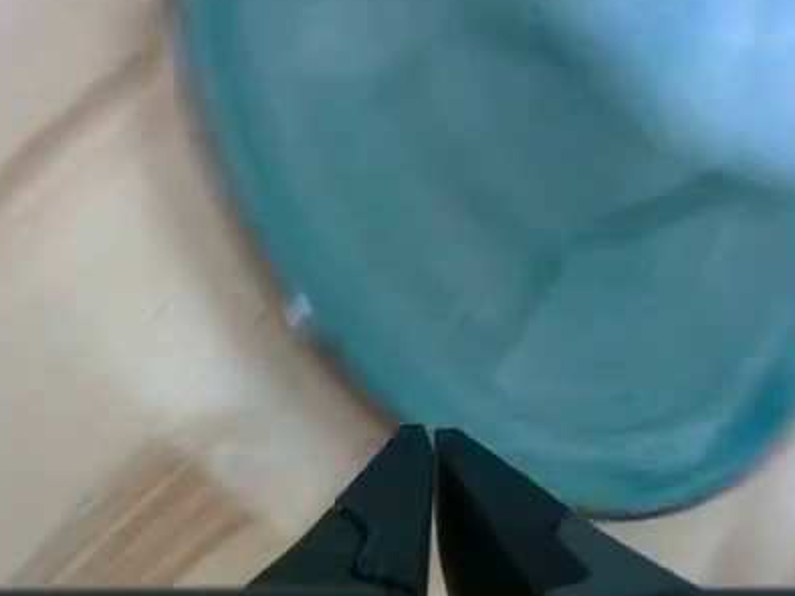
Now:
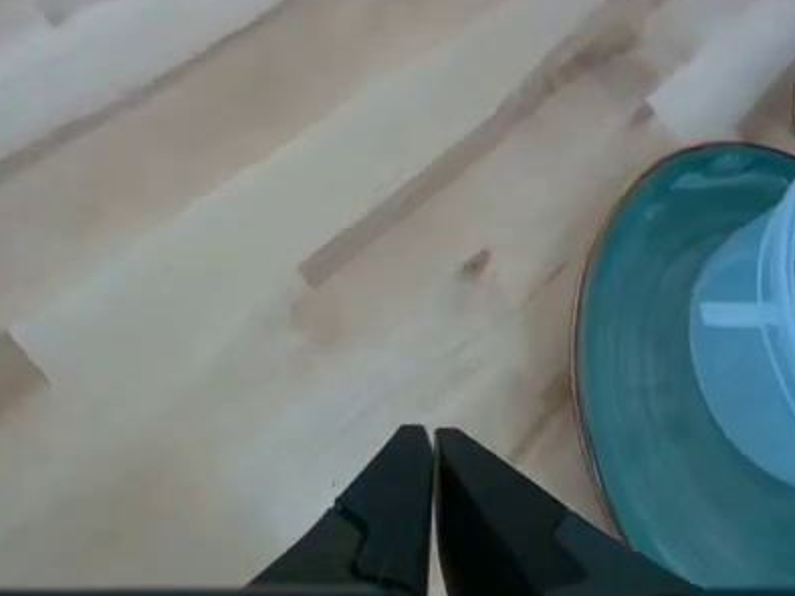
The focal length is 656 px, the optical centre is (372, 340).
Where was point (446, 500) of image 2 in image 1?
on the gripper
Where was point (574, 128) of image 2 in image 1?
out of view
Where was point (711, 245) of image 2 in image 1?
out of view
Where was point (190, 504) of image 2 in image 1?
out of view
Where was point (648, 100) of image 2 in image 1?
out of view
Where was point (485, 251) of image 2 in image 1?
out of view
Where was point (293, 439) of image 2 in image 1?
out of view
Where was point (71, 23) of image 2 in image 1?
out of view
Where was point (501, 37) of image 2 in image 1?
out of view
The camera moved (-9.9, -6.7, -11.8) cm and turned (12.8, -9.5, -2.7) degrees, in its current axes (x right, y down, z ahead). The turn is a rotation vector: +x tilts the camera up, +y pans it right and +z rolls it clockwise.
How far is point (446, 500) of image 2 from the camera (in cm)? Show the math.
In image 1: it moves with the camera, so can't triangulate
Depth: about 8.8 cm
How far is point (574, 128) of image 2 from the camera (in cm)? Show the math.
In image 1: out of view, so can't triangulate
Depth: about 33.0 cm
